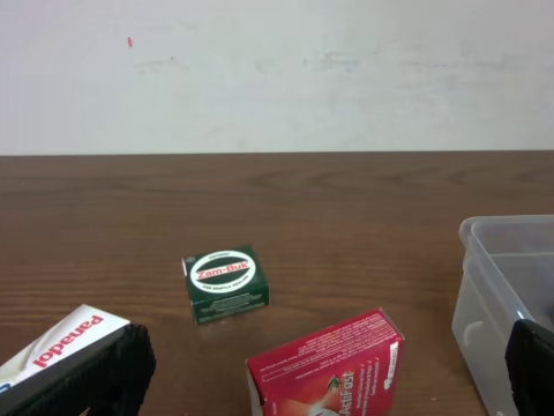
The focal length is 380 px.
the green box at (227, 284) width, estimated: 62 mm
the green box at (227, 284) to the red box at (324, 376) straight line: 145 mm
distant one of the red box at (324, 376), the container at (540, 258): the container
